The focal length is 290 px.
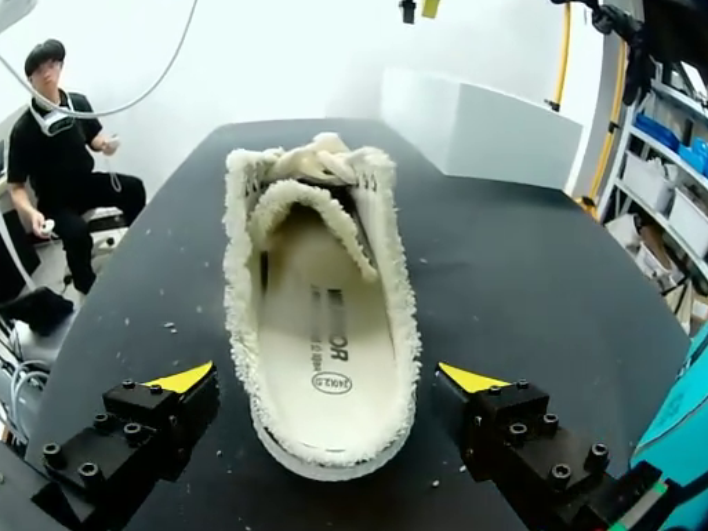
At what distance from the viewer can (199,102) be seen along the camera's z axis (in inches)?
44.24

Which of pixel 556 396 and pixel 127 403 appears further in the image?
pixel 556 396

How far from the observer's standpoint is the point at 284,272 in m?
0.166

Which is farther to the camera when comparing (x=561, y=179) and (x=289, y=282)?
(x=561, y=179)

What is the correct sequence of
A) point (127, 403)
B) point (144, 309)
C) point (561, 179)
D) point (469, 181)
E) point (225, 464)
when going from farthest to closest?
1. point (561, 179)
2. point (469, 181)
3. point (144, 309)
4. point (225, 464)
5. point (127, 403)

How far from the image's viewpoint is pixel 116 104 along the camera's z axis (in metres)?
0.943

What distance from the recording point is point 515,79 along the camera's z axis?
1.260 meters

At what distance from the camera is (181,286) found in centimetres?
19.2

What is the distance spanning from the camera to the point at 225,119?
1221 millimetres

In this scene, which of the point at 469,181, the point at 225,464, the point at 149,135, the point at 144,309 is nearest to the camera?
the point at 225,464

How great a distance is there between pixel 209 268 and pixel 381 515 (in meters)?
0.205

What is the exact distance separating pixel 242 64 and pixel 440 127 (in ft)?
3.861

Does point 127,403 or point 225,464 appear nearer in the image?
point 127,403

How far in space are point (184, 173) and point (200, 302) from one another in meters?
0.288

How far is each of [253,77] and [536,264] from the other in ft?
4.576

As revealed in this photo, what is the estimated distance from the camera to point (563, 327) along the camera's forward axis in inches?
7.44

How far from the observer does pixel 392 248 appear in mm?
129

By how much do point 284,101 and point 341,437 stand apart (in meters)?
1.459

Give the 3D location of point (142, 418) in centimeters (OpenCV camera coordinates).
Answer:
(-5.8, 4.3, 5.8)

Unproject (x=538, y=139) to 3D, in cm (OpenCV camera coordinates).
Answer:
(30.7, -20.3, 37.5)

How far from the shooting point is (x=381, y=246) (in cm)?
13.3

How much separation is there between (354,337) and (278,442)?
6.6cm

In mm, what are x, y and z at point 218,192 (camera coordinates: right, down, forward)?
(-160, -88, 315)
